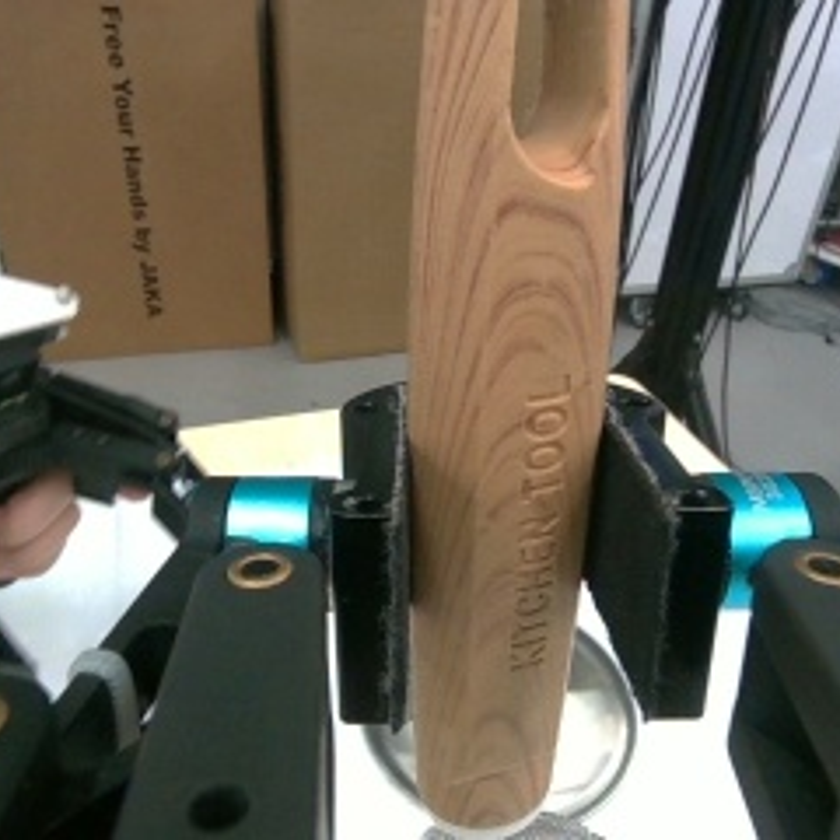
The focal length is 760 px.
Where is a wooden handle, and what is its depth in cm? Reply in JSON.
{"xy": [516, 400], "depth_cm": 8.5}
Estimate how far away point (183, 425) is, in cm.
171.3
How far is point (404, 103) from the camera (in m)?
1.728
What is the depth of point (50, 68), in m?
1.541
